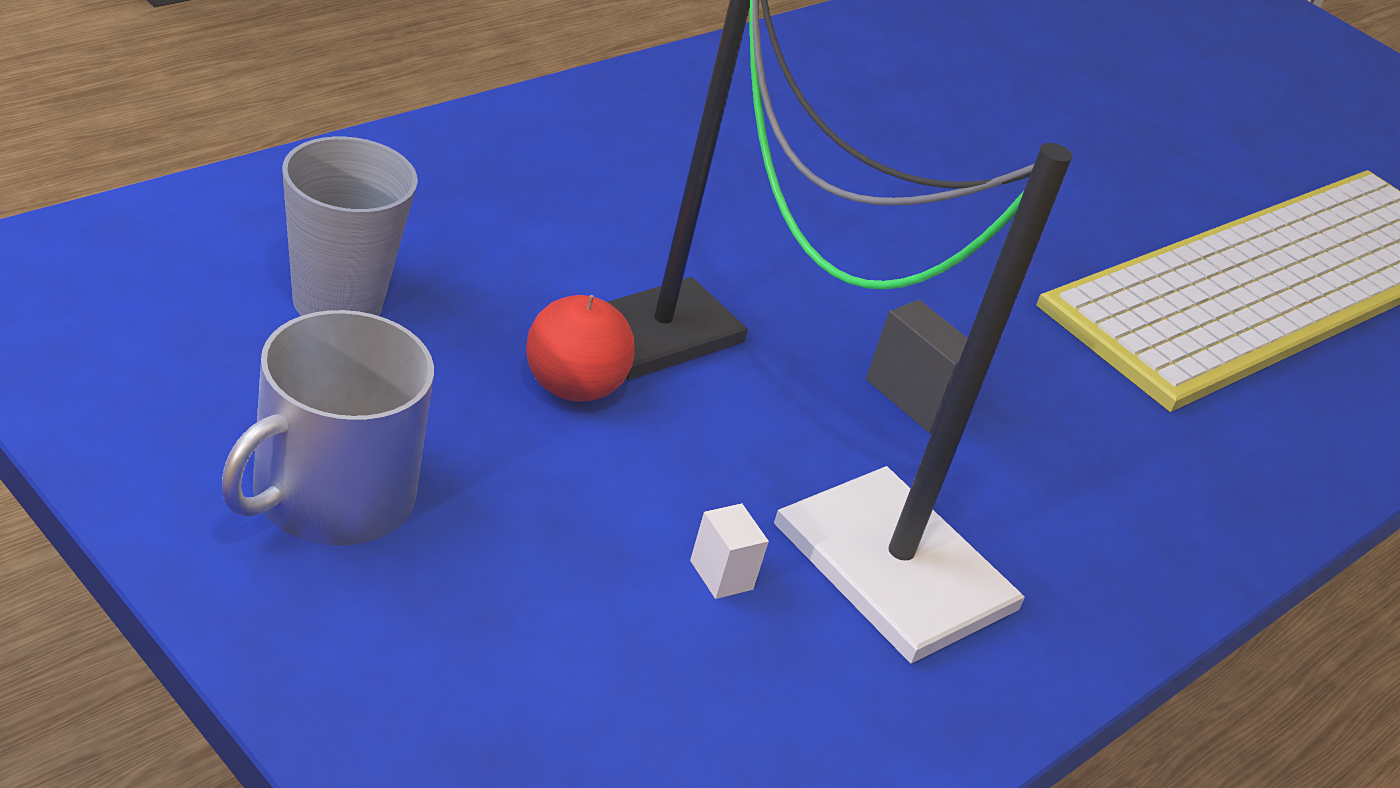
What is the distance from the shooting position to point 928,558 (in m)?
1.06

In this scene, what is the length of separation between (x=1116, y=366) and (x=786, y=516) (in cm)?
33.1

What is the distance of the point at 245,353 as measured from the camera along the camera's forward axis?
1094 millimetres

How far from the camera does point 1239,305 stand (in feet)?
4.39

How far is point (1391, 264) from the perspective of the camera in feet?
4.70

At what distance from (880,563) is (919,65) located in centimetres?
64.9

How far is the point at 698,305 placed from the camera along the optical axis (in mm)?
1202

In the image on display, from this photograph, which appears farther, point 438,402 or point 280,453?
point 438,402

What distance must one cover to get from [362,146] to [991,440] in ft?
1.46

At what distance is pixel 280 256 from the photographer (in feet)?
3.85

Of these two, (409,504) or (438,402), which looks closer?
(409,504)

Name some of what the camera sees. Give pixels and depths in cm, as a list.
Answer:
- cup [339,238]: 107.4 cm
- box [916,361]: 116.0 cm

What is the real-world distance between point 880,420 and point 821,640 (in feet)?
0.68

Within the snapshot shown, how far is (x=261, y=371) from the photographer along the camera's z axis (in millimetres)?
951

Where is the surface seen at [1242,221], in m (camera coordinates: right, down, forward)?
(0.434, -0.138, 1.441)

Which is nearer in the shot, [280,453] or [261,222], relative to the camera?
[280,453]

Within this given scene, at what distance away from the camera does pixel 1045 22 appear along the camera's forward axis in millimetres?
1679

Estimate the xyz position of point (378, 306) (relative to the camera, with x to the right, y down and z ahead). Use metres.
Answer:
(-0.203, -0.055, 1.136)
